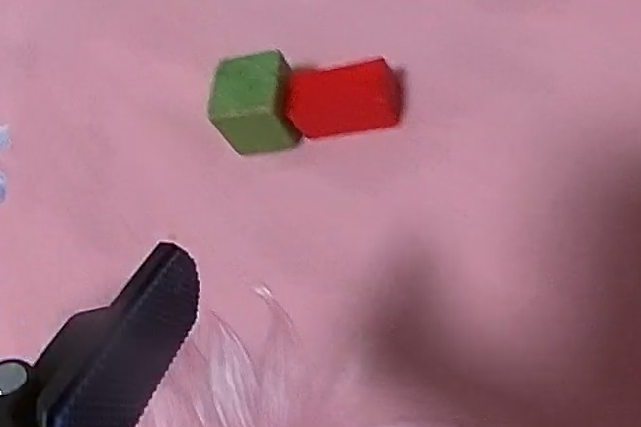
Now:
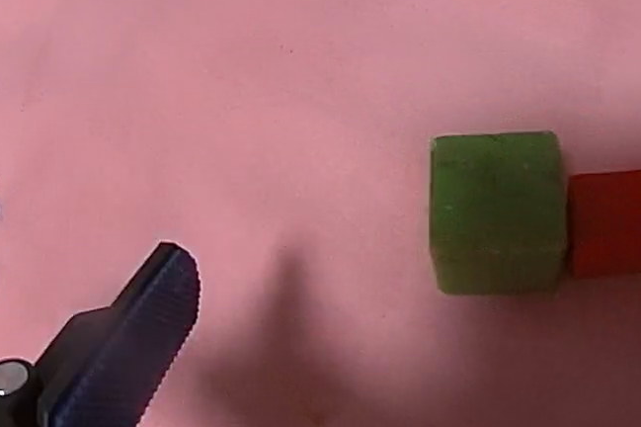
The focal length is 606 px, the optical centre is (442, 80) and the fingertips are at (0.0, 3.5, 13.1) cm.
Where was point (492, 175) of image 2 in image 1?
[243, 77]
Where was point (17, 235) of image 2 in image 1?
[21, 155]
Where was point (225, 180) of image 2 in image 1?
[133, 108]
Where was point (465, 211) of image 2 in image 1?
[227, 98]
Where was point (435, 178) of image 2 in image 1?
[215, 83]
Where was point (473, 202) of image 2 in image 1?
[231, 93]
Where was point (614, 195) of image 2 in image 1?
[319, 85]
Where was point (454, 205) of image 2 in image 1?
[221, 96]
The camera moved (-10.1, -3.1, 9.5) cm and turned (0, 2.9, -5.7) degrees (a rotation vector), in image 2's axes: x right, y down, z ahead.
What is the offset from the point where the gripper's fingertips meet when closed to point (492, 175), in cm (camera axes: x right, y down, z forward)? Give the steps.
Match in image 1: (243, 77)
Lens distortion: small
Corrected for the turn = (243, 77) rotated by (0, -2.9, 5.7) degrees = (210, 55)
Shift in x = 210 - 492 = -282 px
Pixels from centre = 210 - 442 = -232 px
Depth = (focal length * move right - pixels from centre * move ahead) / shift = (606 * (-10.1) - (-232) * 9.5) / (-282) = (-6120.6 - (-2204)) / (-282) = -3916.6 / (-282) = 13.9 cm
Right of the camera = (x - centre x) * depth / focal length = (492 - 442) * 13.9 / 606 = 1.1 cm
Down from the camera = (y - centre y) * depth / focal length = (175 - 80) * 13.9 / 606 = 2.2 cm
Offset = (right, down, depth) - fingertips = (1.1, 2.2, 13.9) - (0.0, 3.5, 13.1) = (1.1, -1.3, 0.8) cm
If I closed now, would that point be between the fingertips? maybe
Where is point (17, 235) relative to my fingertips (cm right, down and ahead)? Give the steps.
Match in image 1: (21, 155)
Lens distortion: too large to triangulate
Depth ≈ 14.6 cm
Right of the camera ≈ -12.9 cm
Down from the camera ≈ 4.7 cm
Offset = (right, down, depth) - fingertips = (-12.9, 4.7, 14.6) - (0.0, 3.5, 13.1) = (-12.9, 1.2, 1.5) cm
If I closed now, would that point be between the fingertips? no
